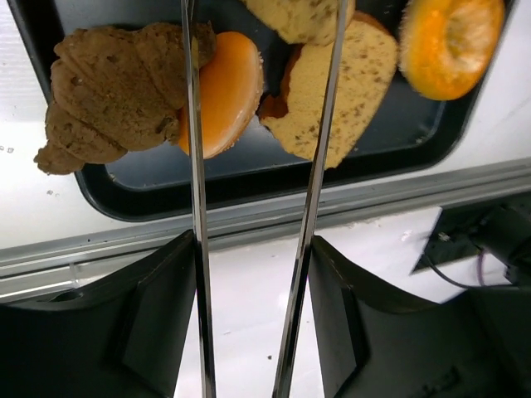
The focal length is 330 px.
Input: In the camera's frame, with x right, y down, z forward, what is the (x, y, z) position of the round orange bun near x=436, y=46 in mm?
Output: (119, -109, 226)
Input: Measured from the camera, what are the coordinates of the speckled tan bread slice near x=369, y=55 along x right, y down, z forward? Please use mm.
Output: (76, -107, 237)
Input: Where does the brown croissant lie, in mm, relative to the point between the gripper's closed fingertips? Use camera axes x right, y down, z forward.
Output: (-69, -79, 17)
